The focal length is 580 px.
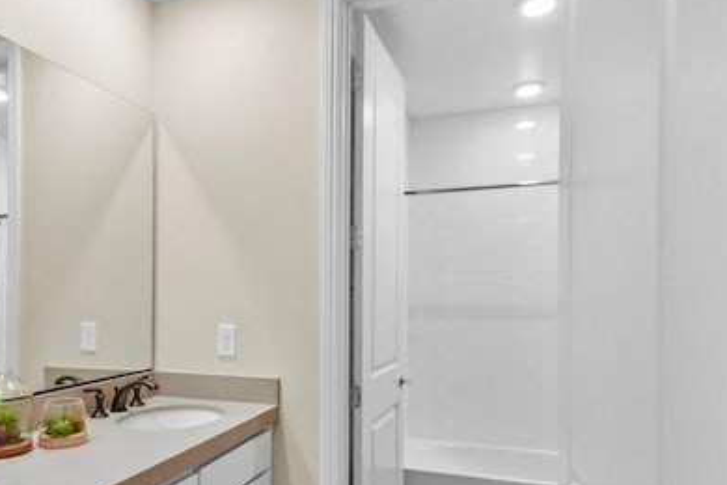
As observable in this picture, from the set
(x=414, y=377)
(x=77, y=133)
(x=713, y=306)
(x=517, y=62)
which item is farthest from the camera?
(x=414, y=377)

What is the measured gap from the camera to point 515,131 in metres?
3.88

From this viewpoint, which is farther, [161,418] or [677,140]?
[161,418]

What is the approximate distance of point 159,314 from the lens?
2.22 meters

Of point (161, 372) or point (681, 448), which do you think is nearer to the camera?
point (681, 448)

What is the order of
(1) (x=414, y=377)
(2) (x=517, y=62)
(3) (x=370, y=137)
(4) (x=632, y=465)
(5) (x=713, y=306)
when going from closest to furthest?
(5) (x=713, y=306) < (4) (x=632, y=465) < (3) (x=370, y=137) < (2) (x=517, y=62) < (1) (x=414, y=377)

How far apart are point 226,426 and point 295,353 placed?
408 millimetres

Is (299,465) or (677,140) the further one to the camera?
(299,465)

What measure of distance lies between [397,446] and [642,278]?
90.2 inches

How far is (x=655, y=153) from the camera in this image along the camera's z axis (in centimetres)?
55

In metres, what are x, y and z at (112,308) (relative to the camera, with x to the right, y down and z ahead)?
(-0.92, 0.24, 2.03)

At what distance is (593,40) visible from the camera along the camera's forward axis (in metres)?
0.77

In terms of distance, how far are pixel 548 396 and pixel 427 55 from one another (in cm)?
219

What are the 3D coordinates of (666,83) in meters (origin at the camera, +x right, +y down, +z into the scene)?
(0.24, -0.13, 0.52)

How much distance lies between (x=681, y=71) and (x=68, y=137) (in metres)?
1.90

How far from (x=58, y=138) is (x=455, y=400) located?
9.66 feet

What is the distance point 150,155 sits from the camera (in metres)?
2.24

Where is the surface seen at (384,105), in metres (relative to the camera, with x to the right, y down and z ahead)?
(0.08, -0.58, 2.50)

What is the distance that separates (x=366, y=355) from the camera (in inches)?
86.7

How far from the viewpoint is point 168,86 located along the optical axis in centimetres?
228

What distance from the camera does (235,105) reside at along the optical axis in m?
2.18

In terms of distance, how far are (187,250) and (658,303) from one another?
6.31 feet

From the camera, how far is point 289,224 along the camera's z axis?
83.1 inches
